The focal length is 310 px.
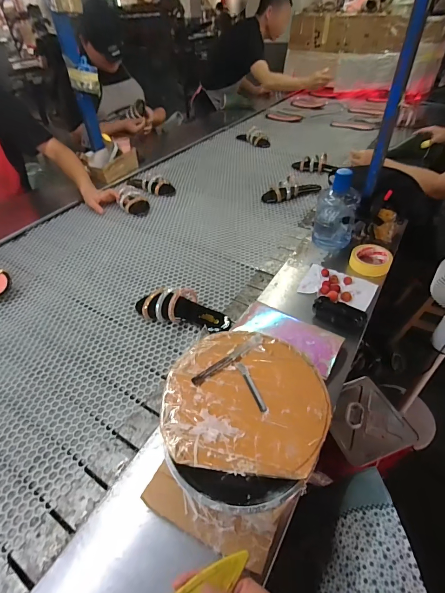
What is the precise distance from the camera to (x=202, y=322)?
71.6cm

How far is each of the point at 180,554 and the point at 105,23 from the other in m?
1.93

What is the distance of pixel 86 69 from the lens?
107.7 centimetres

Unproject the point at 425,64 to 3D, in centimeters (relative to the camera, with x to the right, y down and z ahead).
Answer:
(120.4, -137.5, 184.8)

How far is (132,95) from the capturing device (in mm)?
1708

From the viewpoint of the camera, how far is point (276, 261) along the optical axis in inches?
34.30

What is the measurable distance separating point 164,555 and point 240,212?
946 mm

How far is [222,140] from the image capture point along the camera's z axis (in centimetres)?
164.4

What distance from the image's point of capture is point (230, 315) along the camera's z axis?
29.09 inches

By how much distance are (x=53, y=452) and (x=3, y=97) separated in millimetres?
1243

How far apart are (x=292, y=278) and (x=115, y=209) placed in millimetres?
695

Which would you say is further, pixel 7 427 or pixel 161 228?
pixel 161 228

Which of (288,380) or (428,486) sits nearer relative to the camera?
(288,380)

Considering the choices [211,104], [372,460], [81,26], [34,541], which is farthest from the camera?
[211,104]

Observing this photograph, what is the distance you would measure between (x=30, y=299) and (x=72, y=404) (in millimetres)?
362

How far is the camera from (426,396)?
1.45 m

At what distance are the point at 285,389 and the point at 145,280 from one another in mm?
503

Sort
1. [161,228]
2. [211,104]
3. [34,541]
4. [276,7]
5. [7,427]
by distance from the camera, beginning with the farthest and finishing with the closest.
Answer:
[211,104] > [276,7] > [161,228] > [7,427] > [34,541]

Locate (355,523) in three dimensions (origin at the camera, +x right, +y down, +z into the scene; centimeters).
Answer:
(20.5, 35.1, 47.5)

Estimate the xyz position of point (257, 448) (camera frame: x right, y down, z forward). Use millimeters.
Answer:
(47, 205, 417)

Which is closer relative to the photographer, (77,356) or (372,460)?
(77,356)

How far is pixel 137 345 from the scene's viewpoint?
2.259 ft

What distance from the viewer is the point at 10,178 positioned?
1.22 metres
